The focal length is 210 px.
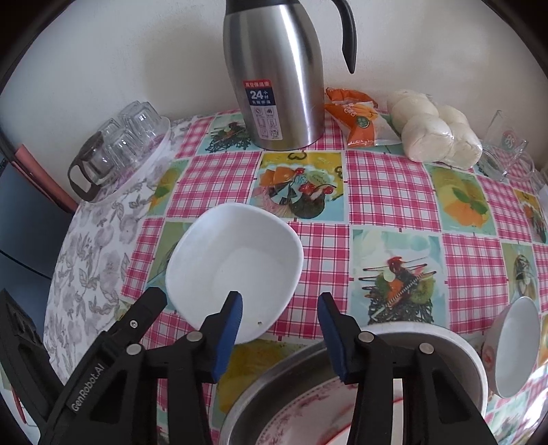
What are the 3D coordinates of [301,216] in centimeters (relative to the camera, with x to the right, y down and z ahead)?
(2.7, -2.8, 23.9)

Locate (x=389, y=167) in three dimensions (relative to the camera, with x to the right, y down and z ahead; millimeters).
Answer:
(154, -101, 247)

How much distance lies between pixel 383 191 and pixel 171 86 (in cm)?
48.1

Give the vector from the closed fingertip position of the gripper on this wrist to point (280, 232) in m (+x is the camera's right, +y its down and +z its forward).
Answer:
(0.001, -0.044, 0.042)

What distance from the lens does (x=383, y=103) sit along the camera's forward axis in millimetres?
318

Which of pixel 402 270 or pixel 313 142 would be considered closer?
pixel 402 270

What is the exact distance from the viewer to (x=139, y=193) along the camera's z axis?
31.5 cm

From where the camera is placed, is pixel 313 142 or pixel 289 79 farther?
pixel 313 142

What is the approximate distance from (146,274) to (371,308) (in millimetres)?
274

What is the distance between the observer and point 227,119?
0.35 metres

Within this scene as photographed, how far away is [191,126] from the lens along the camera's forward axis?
369mm

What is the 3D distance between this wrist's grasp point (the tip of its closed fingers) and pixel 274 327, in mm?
81

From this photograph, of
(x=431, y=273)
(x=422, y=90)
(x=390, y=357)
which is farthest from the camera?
(x=422, y=90)

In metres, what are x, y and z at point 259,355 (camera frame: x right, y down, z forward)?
(-0.018, 0.111, 0.184)

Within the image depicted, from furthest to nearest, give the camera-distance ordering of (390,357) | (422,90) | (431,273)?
(422,90)
(431,273)
(390,357)

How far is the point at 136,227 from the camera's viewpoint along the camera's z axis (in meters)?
0.28

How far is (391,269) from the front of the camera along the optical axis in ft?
0.64

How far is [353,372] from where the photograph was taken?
61mm

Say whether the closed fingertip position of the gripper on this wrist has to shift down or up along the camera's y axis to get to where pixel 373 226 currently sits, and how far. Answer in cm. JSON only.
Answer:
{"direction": "up", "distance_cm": 5.3}

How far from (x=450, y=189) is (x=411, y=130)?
0.10m

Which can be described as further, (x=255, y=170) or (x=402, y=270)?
(x=255, y=170)

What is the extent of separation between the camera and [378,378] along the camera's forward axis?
5.2 cm

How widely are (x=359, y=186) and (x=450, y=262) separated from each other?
149mm

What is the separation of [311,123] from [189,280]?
0.25 meters

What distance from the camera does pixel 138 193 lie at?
31.4 cm

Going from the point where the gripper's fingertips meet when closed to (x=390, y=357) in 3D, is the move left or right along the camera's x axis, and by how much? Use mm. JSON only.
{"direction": "right", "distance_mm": 40}

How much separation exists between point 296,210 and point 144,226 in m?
0.23
